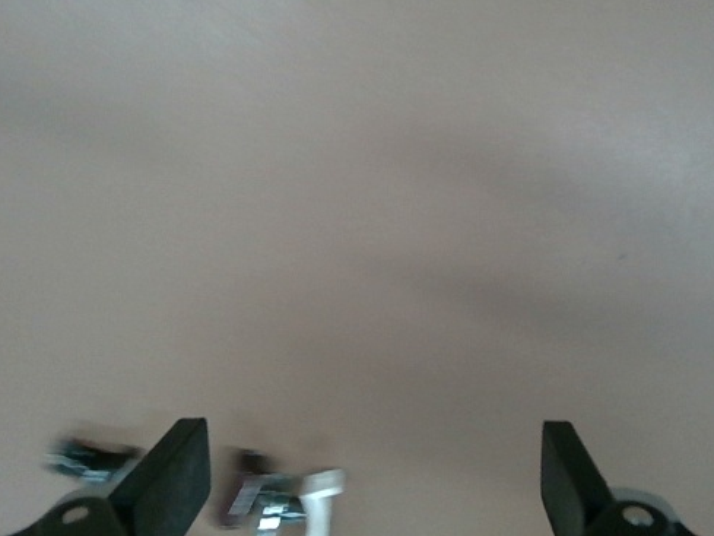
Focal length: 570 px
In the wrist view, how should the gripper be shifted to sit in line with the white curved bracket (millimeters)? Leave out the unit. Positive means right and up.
[-66, -175]
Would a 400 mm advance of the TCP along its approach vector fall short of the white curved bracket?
no
